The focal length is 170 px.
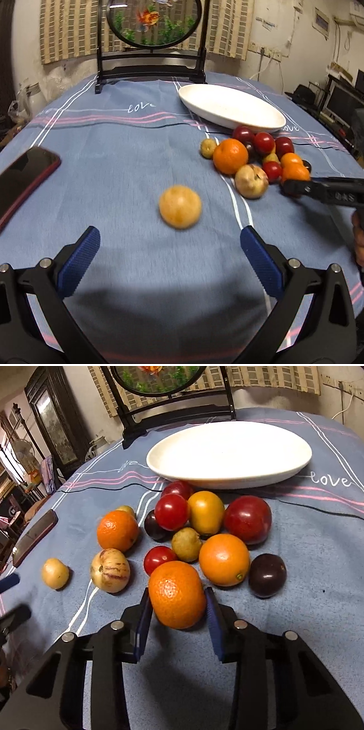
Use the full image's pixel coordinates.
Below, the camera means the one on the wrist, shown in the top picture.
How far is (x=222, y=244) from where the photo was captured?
0.149 metres

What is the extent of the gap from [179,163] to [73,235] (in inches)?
6.05

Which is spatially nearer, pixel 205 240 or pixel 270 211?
pixel 205 240

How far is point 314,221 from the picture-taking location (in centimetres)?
17.5

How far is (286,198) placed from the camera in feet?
0.657

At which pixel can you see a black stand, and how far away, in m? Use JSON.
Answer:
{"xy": [152, 70], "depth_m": 0.476}

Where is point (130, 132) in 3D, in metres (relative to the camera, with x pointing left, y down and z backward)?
(0.083, -0.080, -0.262)

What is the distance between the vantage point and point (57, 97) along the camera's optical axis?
945 millimetres

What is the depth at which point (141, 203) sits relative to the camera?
174 millimetres

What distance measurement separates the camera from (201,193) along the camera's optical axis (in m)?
0.193

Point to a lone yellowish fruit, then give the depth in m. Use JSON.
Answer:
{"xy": [180, 206], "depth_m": 0.145}

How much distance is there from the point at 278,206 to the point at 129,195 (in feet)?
0.583

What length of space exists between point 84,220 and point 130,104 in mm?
290

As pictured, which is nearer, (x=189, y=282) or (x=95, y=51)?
(x=189, y=282)

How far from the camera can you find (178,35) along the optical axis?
40.3 centimetres

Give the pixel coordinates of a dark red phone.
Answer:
(16,190)

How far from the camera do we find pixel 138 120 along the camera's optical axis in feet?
0.966

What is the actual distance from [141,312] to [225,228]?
0.110 metres

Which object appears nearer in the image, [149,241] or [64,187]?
[149,241]

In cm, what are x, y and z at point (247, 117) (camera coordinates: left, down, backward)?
(-15.6, -14.9, -36.1)
